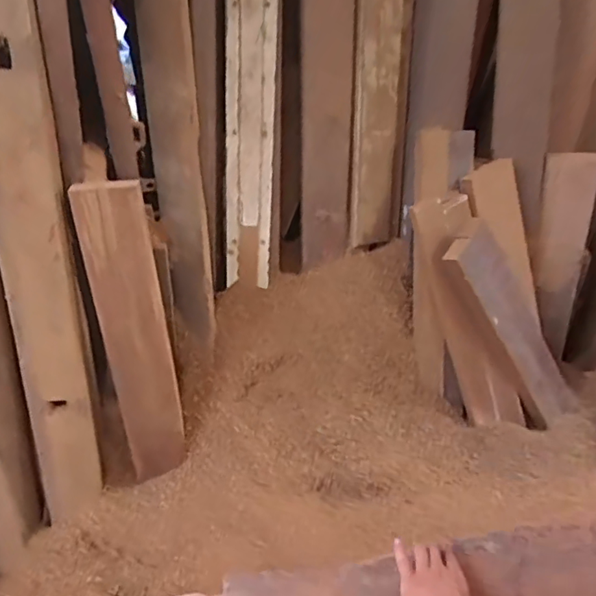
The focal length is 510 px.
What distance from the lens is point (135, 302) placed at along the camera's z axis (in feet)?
3.33

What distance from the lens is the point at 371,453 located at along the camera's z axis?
1228mm

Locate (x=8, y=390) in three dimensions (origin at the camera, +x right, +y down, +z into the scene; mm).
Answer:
(-633, 201, 1107)

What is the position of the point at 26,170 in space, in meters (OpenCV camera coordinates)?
(-0.486, -0.227, 0.908)

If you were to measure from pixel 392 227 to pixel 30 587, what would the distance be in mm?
1262

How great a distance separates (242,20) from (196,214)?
41.0cm

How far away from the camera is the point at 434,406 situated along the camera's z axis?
1.30 m

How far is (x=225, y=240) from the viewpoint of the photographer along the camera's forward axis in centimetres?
121.7

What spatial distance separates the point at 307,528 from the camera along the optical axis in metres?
1.16

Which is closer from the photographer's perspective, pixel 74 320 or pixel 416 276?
pixel 74 320

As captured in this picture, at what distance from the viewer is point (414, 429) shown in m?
1.27

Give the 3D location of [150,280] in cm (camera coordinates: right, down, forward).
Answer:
(-29.7, -3.5, 102.0)

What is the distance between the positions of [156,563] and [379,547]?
510mm

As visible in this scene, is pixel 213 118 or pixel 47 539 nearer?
pixel 213 118

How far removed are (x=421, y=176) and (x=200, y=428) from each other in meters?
0.81

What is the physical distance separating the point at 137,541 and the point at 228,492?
0.26 metres

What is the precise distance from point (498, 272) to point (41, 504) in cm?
122.6

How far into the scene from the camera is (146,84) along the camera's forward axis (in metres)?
1.03

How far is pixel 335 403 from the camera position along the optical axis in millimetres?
1245

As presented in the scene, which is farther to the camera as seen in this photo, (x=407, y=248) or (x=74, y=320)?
(x=407, y=248)

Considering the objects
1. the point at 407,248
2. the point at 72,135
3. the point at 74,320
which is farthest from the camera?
the point at 407,248

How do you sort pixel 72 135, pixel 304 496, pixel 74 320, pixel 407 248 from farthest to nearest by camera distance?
pixel 407 248 → pixel 304 496 → pixel 74 320 → pixel 72 135

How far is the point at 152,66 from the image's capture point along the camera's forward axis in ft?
3.34
